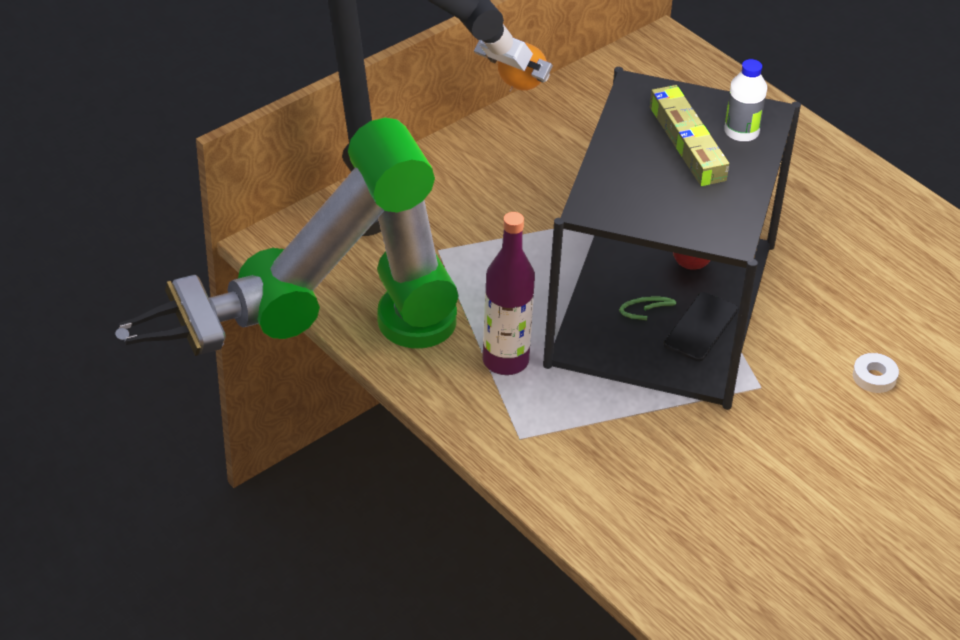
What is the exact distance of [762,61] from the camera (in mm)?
4768

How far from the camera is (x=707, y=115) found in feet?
10.106

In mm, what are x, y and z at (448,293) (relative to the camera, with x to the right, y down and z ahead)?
(-50, -42, 3075)

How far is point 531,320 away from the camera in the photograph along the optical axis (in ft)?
9.970

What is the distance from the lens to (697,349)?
311.1cm

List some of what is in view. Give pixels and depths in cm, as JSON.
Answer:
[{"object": "bottle", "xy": [746, 103], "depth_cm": 298.5}]

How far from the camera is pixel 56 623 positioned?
3494mm

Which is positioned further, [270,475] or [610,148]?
[270,475]

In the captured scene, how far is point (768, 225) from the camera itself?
132.68 inches

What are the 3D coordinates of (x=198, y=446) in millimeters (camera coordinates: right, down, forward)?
(-556, 250, 3809)

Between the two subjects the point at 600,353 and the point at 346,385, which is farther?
the point at 346,385

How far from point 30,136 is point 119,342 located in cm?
72.8

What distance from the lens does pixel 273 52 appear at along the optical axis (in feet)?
15.531

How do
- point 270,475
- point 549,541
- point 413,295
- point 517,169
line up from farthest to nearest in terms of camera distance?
1. point 270,475
2. point 517,169
3. point 413,295
4. point 549,541

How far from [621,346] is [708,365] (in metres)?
0.143

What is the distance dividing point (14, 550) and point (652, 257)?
132.5cm

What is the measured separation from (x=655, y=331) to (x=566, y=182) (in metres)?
0.412

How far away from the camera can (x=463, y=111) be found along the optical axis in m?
3.548
